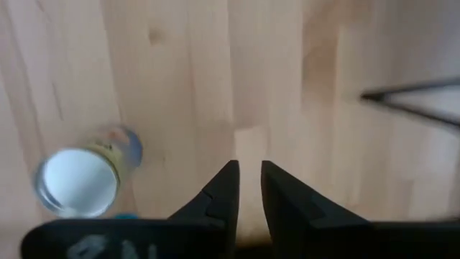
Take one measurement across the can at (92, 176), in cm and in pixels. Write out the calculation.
Actual size ≈ 6.3 cm
Edges: (76, 145), (108, 206)
Size in pixels = sqrt((108 - 76)^2 + (206 - 145)^2) = 69 px
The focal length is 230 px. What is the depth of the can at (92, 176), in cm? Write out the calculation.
Depth = focal length * actual size / size in pixels = 230 * 6.3 / 69 = 21.0 cm
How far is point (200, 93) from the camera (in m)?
0.29
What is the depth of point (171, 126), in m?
0.30
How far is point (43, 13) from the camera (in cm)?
25.4
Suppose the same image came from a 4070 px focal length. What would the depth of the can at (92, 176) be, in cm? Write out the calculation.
Depth = focal length * actual size / size in pixels = 4070 * 6.3 / 69 = 371.6 cm
